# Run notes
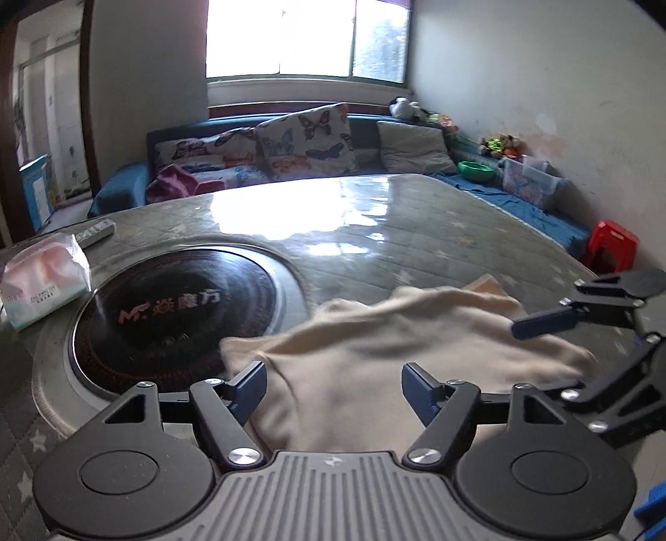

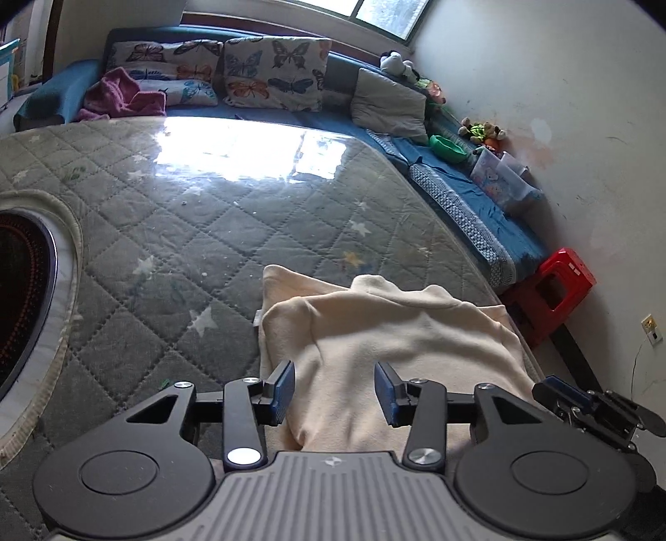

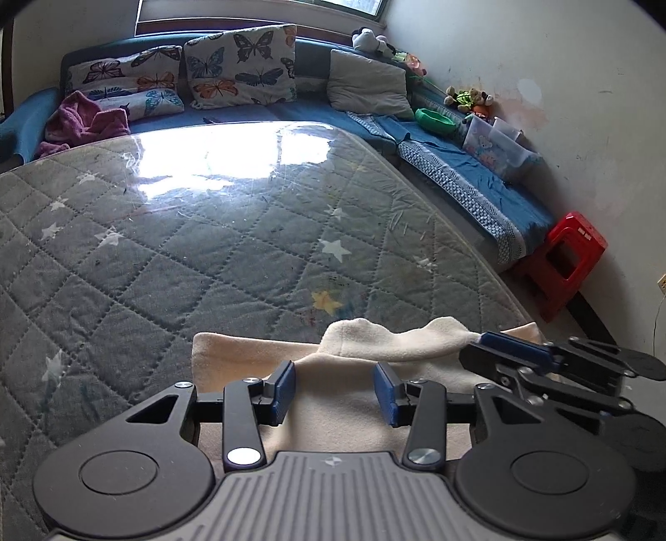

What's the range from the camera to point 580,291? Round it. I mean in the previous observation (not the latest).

1.2 metres.

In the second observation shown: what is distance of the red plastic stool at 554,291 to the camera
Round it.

1.4 metres or so.

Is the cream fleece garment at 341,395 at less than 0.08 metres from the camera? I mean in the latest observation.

nope

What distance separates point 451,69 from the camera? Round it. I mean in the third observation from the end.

About 2.1 metres.

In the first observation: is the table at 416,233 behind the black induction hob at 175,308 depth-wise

yep

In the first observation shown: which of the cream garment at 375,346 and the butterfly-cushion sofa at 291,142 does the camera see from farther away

It would be the butterfly-cushion sofa.

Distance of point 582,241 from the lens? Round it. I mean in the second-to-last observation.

Around 1.4 metres.

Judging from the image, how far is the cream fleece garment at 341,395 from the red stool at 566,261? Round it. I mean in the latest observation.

roughly 1.7 metres

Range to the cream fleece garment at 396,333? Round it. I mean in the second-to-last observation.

Somewhere near 0.2 metres.

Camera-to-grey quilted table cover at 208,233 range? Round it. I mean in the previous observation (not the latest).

Estimated at 0.3 metres.

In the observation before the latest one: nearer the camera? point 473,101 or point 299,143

Pretty sure it's point 299,143.

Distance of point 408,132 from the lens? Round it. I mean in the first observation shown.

Somewhere near 2.0 metres.

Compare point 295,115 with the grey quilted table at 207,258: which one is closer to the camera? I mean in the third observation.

That would be the grey quilted table at 207,258.

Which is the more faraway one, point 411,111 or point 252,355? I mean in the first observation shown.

Point 411,111, by depth.

